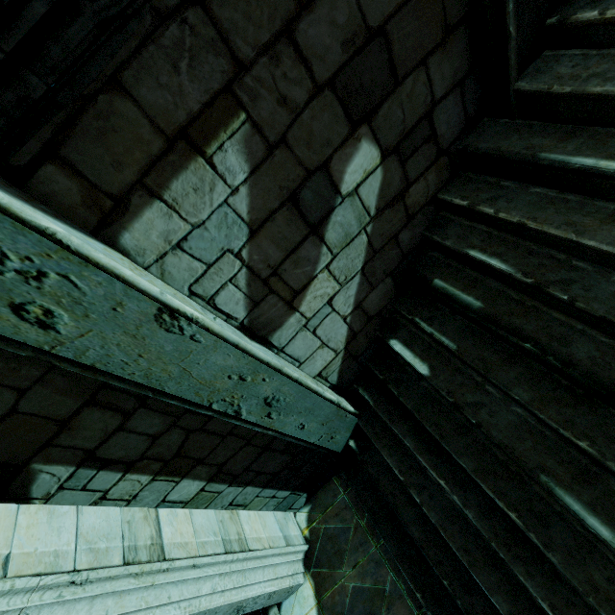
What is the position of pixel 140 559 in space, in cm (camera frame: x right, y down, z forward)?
(-125, 190, 231)

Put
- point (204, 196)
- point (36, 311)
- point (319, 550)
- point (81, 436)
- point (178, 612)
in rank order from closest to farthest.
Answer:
point (36, 311), point (204, 196), point (81, 436), point (178, 612), point (319, 550)

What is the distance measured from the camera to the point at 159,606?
7.69 ft

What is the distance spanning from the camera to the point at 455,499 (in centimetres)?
272

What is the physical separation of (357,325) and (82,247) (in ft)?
7.89

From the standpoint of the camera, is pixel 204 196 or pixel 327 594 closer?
pixel 204 196

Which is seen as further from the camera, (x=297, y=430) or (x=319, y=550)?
(x=319, y=550)

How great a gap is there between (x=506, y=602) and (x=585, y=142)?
341 centimetres

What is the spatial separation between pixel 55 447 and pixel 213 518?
1727mm

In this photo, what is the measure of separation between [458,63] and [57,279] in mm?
2838

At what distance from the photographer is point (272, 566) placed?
3.41 metres

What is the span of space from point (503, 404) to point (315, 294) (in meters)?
1.75

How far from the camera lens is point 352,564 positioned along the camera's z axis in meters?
3.62

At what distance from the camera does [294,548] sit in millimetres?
3693

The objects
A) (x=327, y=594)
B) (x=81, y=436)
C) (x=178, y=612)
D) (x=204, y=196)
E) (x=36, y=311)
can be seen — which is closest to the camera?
(x=36, y=311)

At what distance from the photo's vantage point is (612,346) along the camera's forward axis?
6.38ft

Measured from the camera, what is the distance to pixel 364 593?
343 cm

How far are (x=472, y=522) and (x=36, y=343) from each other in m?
3.54

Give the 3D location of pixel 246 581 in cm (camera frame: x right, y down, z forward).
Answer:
(-61, 274, 307)

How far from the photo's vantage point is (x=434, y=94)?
2.21 meters

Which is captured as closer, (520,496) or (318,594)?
(520,496)

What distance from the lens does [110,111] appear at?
55.6 inches

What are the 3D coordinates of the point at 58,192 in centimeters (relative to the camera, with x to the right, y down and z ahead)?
(-119, -55, 147)
